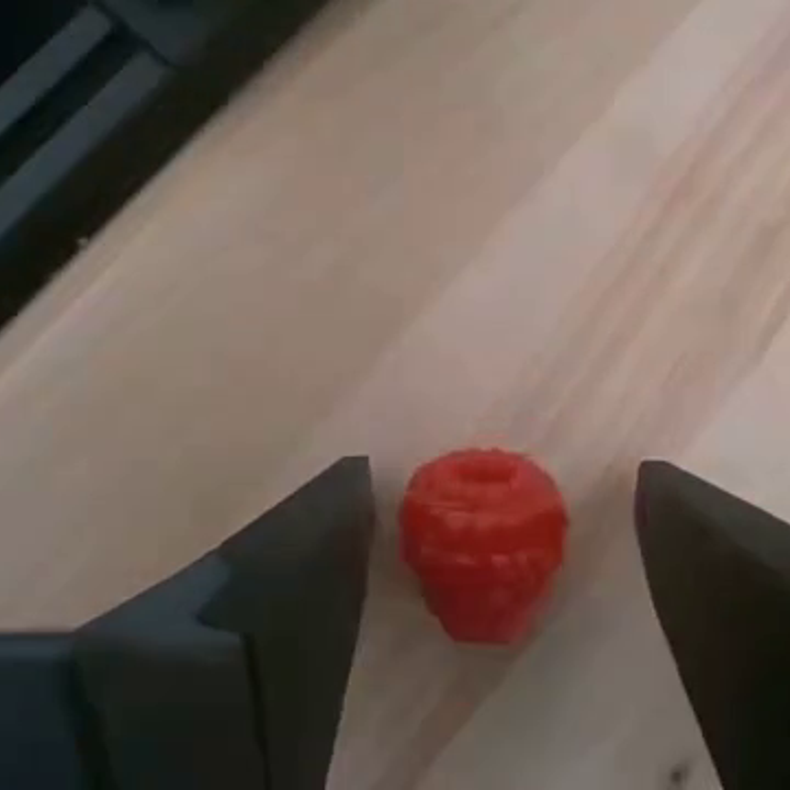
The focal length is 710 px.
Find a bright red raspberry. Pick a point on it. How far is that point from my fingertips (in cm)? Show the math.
Where the fingertips would meet: at (506, 513), depth ≈ 10.9 cm
Bright red raspberry: at (486, 540), depth ≈ 9.5 cm
Ahead = object depth - fingertip depth = 9.5 - 10.9 = -1.4 cm
Right of the fingertips ≈ -0.4 cm
Down from the fingertips ≈ 0.1 cm
Straight-line distance = sqrt(ahead^2 + right^2 + down^2) = sqrt((-1.4)^2 + (-0.4)^2 + 0.1^2) = 1.5 cm
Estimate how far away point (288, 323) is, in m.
0.119
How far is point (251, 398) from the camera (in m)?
0.116
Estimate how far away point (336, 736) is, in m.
0.097
